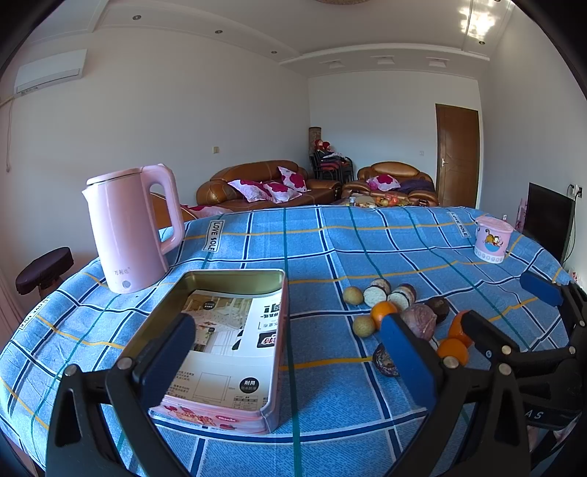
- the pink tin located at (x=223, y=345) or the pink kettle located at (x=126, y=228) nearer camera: pink tin
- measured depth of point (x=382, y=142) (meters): 3.6
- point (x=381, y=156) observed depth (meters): 3.8
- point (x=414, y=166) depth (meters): 3.5
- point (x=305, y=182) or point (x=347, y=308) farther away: point (x=305, y=182)
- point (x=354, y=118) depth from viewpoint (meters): 3.7
